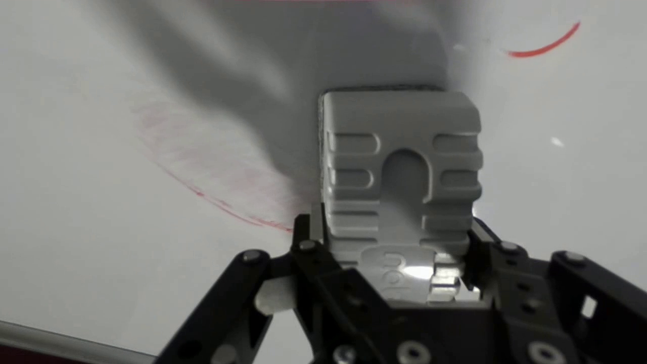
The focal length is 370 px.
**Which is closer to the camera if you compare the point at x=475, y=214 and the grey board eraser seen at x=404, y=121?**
grey board eraser seen at x=404, y=121

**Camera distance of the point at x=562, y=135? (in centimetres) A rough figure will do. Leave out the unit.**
17

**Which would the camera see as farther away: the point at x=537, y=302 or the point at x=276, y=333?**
point at x=276, y=333

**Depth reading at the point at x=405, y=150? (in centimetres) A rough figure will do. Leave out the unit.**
13

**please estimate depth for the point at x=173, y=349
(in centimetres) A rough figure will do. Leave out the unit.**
8

